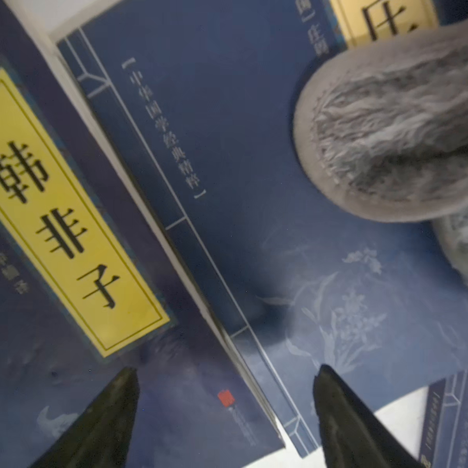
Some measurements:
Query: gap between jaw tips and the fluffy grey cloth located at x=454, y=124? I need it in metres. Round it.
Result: 0.11 metres
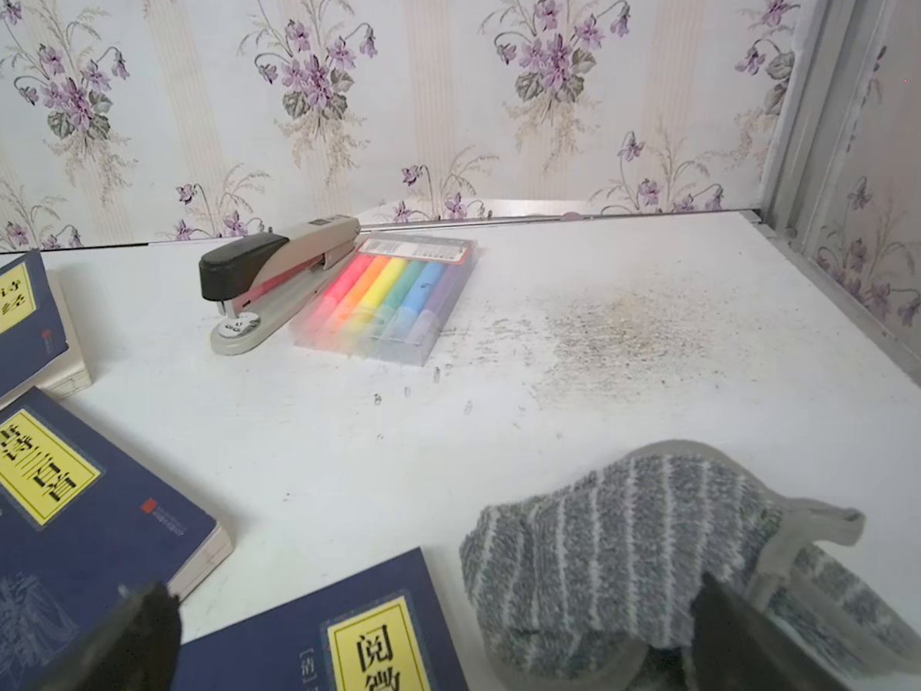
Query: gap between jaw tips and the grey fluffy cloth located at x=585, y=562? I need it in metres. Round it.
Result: 0.10 metres
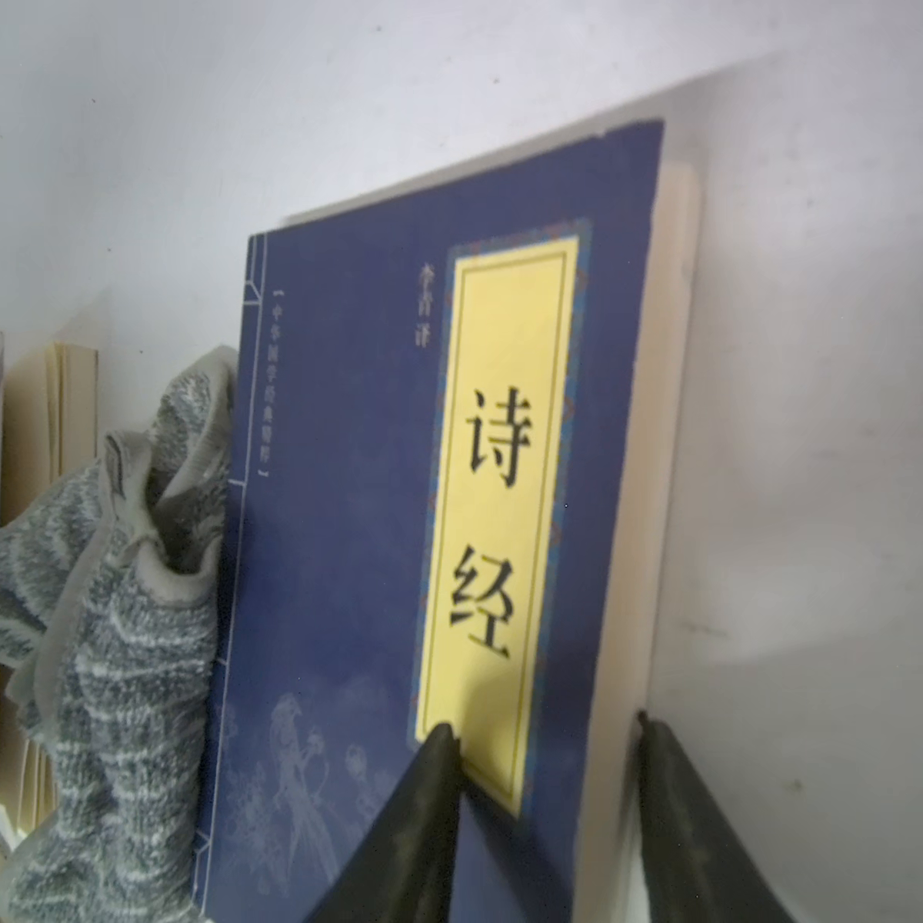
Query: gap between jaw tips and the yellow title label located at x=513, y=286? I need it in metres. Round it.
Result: 0.08 metres
